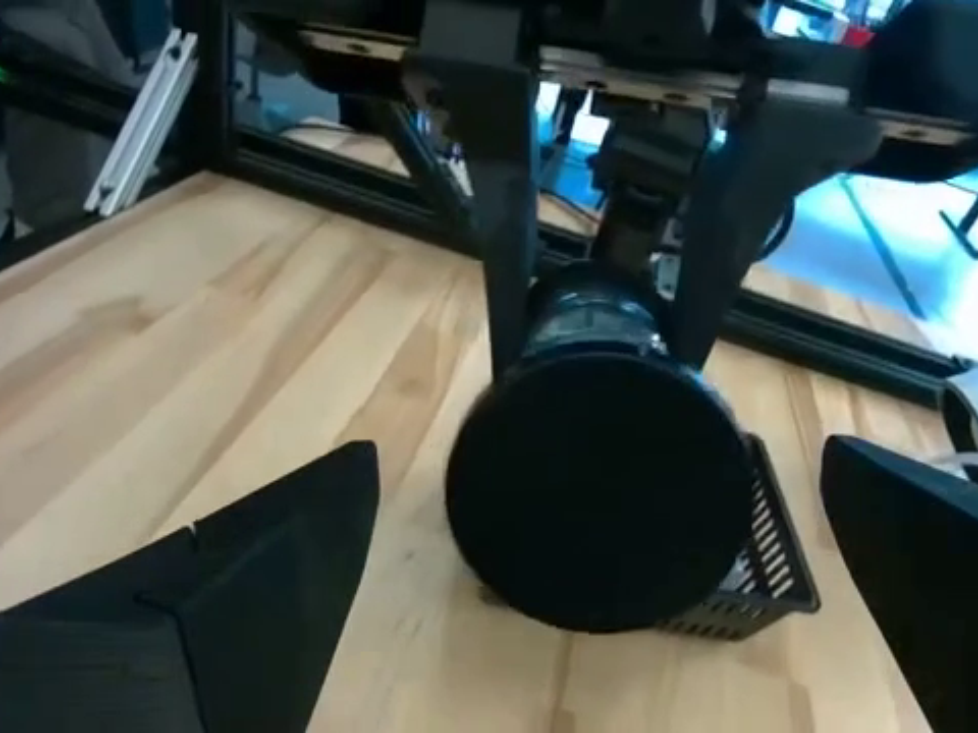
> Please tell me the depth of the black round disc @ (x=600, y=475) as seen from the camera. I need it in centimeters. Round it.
10 centimeters
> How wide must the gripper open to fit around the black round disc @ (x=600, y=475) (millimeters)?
44 millimeters
